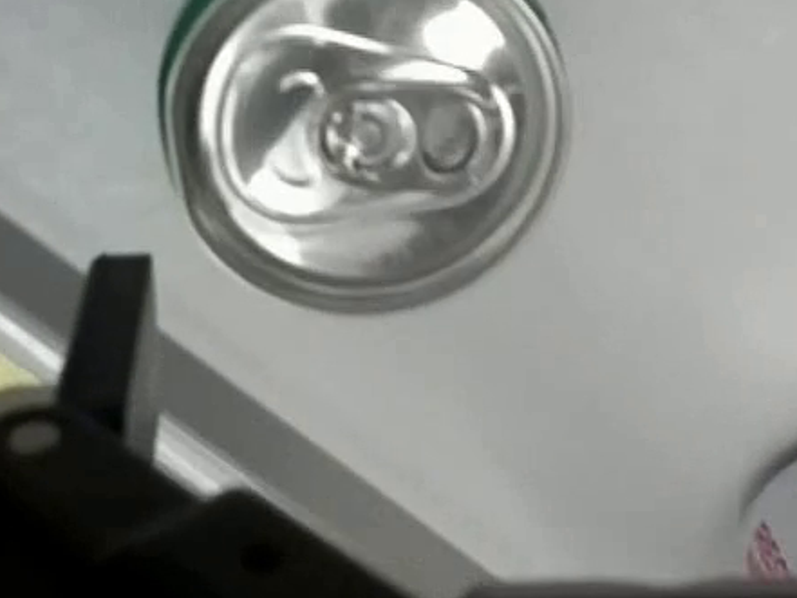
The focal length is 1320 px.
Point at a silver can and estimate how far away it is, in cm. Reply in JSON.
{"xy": [360, 55], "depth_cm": 17.1}
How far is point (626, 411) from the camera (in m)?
0.305
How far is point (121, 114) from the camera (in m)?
0.285
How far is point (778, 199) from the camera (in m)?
0.286
